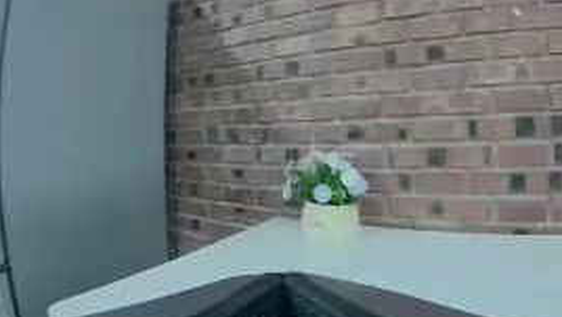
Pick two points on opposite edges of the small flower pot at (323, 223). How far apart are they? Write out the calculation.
Physical size: about 11.2 cm
Opposite edges: (302, 221), (356, 224)
Size in pixels = sqrt((356 - 302)^2 + (224 - 221)^2) = 54 px
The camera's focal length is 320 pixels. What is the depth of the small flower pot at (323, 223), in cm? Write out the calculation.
Distance = focal length * physical size / size in pixels = 320 * 11.2 / 54 = 66.4 cm
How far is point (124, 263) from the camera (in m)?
0.77
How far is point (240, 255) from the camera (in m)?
0.56
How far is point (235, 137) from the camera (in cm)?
89.3
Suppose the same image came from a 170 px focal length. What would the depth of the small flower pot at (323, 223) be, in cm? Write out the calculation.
Distance = focal length * physical size / size in pixels = 170 * 11.2 / 54 = 35.3 cm
